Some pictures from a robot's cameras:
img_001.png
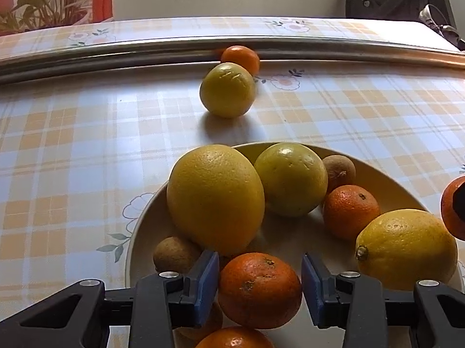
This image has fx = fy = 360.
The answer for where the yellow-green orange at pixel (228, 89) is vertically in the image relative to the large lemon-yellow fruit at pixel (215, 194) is up.
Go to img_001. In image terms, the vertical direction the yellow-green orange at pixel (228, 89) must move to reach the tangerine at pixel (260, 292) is down.
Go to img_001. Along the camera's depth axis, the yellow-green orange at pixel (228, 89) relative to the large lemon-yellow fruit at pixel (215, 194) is farther.
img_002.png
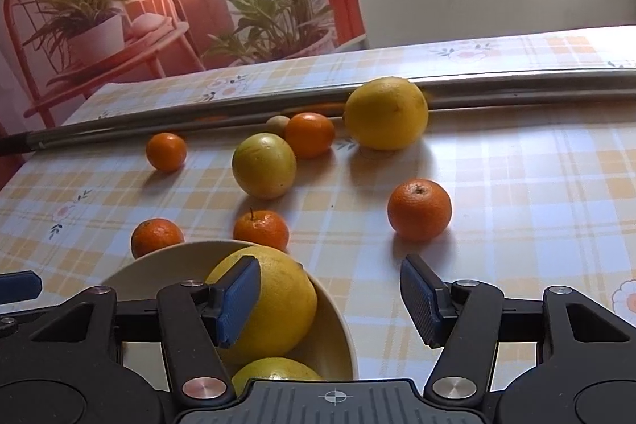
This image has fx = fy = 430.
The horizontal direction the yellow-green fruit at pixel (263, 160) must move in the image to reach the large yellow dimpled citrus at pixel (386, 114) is right.
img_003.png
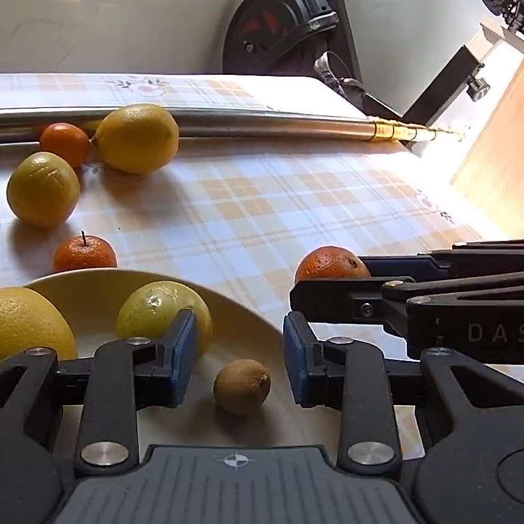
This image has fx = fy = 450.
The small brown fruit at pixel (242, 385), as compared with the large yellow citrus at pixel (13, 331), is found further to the right in the image.
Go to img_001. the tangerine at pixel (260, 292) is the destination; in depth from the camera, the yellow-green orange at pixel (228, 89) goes closer
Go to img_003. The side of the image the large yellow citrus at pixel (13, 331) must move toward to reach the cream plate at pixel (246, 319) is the right.
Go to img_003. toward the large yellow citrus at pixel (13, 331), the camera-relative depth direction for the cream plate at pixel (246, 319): closer
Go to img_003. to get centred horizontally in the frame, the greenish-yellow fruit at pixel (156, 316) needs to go right.
